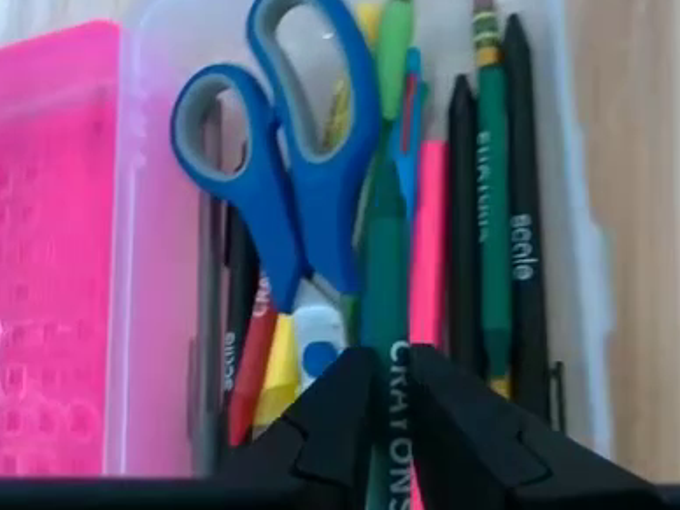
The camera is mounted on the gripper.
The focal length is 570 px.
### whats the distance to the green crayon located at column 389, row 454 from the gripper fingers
about 1.8 centimetres

